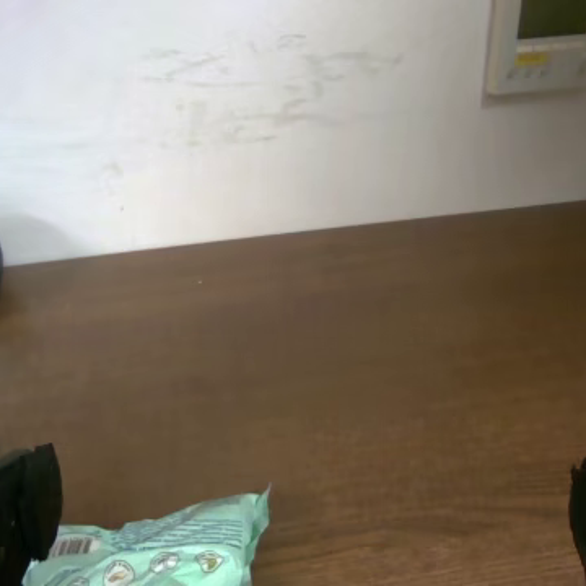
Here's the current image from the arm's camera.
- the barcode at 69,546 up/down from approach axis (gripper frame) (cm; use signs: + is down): 14.0
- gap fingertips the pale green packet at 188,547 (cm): 15.5
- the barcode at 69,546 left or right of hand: left
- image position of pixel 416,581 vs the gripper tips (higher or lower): lower
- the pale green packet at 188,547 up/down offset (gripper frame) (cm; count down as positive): 12.0
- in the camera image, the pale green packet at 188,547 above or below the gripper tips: below
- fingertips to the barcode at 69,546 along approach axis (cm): 10.2
